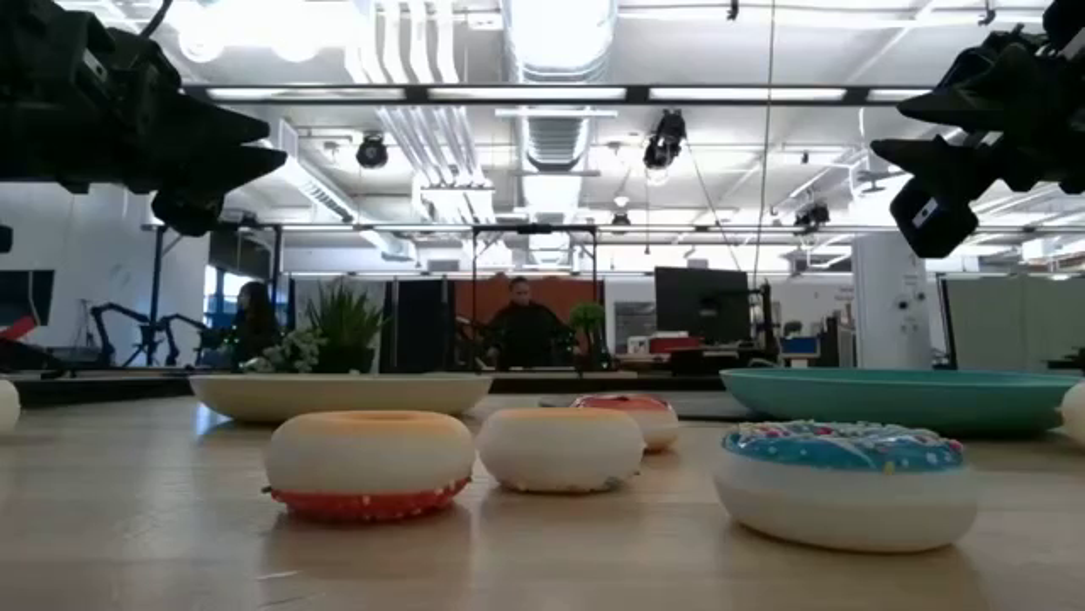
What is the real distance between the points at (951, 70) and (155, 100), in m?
0.560
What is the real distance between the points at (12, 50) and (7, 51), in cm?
0.3
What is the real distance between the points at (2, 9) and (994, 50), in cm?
67.9
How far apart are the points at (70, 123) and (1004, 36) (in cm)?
60.0
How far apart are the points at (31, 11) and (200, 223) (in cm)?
17.2
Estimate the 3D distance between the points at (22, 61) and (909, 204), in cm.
65.9
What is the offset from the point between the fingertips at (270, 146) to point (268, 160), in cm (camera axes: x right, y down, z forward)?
-0.8, 0.7, 1.3
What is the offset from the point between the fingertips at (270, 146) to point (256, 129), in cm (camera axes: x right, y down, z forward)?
0.0, -0.7, -1.8
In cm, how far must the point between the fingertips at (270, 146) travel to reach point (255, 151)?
2.4
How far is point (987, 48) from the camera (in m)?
0.388
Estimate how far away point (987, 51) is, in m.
0.385
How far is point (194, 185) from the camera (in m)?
0.413
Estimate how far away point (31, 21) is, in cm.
38.5
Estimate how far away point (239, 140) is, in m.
0.382
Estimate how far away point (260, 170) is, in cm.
41.9
